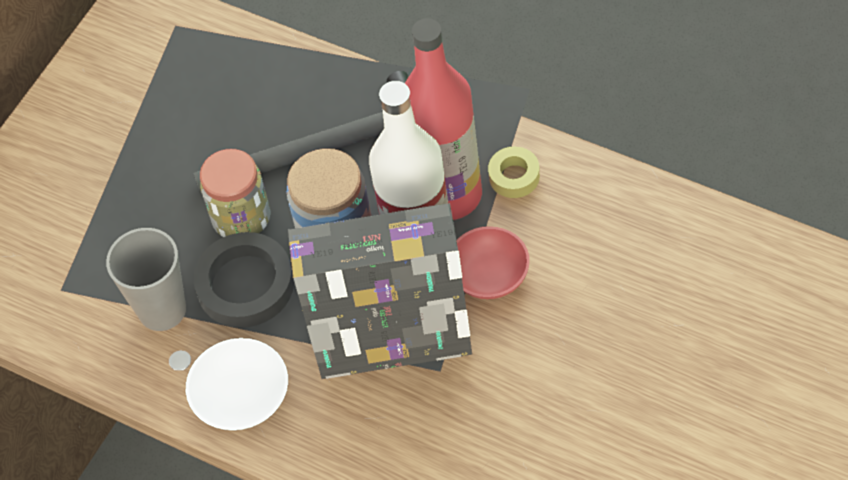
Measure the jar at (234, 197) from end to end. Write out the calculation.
Physical span ≈ 9.6 cm
Edges: (222, 150), (244, 231)
Apparent span = sqrt((244 - 222)^2 + (231 - 150)^2) = 84 px
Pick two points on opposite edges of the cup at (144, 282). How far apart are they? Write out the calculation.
Physical span ≈ 7.0 cm
Edges: (124, 296), (178, 260)
Apparent span = sqrt((178 - 124)^2 + (296 - 260)^2) = 65 px
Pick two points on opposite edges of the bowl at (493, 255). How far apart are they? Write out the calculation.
Physical span ≈ 8.2 cm
Edges: (489, 227), (499, 297)
Apparent span = sqrt((499 - 489)^2 + (297 - 227)^2) = 71 px
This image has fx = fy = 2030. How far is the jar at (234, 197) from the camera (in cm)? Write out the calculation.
Distance from the camera = focal length * physical span / apparent span = 2030 * 9.6 / 84 = 232.0 cm
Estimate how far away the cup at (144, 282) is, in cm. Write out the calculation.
Distance from the camera = focal length * physical span / apparent span = 2030 * 7.0 / 65 = 218.6 cm
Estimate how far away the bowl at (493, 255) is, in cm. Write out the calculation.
Distance from the camera = focal length * physical span / apparent span = 2030 * 8.2 / 71 = 234.5 cm
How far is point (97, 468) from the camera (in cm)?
312.4
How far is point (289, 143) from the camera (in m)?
2.344
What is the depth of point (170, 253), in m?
2.207
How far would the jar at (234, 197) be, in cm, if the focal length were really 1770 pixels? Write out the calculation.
Distance from the camera = focal length * physical span / apparent span = 1770 * 9.6 / 84 = 202.3 cm
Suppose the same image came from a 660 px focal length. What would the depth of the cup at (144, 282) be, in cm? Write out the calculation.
Distance from the camera = focal length * physical span / apparent span = 660 * 7.0 / 65 = 71.1 cm
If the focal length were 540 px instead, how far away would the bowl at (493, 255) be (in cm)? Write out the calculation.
Distance from the camera = focal length * physical span / apparent span = 540 * 8.2 / 71 = 62.4 cm
